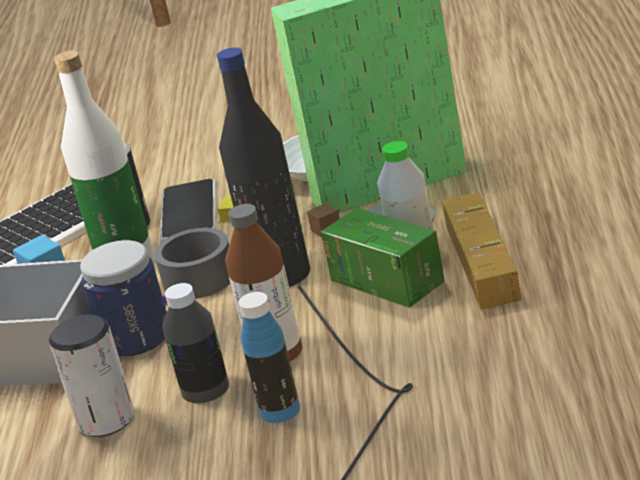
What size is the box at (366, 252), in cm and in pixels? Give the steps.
Physical size ≈ 15.1 cm
Edges: (322, 239), (443, 275)
Apparent size = √((443 - 322)² + (275 - 239)²) = 126 px
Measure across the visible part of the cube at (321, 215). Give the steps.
Physical size ≈ 3.9 cm
Edges: (310, 228), (331, 206)
Apparent size = √((331 - 310)² + (228 - 206)²) = 30 px
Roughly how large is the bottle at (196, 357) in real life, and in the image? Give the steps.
Physical size ≈ 13.7 cm
Edges: (177, 285), (208, 401)
Apparent size = √((208 - 177)² + (401 - 285)²) = 120 px
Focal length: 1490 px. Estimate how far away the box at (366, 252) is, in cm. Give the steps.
Depth = focal length × physical size / apparent size = 1490 × 15.1 / 126 = 178.6 cm
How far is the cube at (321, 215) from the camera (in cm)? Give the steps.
Depth = focal length × physical size / apparent size = 1490 × 3.9 / 30 = 193.7 cm
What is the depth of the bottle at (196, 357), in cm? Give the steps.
Depth = focal length × physical size / apparent size = 1490 × 13.7 / 120 = 170.1 cm
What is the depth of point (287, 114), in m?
2.283
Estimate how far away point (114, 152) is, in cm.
185.3
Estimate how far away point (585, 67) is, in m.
2.229
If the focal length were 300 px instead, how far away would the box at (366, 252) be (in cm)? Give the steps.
Depth = focal length × physical size / apparent size = 300 × 15.1 / 126 = 36.0 cm
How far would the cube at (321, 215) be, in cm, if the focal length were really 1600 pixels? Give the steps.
Depth = focal length × physical size / apparent size = 1600 × 3.9 / 30 = 208.0 cm
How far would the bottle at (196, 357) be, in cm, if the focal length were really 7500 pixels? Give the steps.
Depth = focal length × physical size / apparent size = 7500 × 13.7 / 120 = 856.2 cm
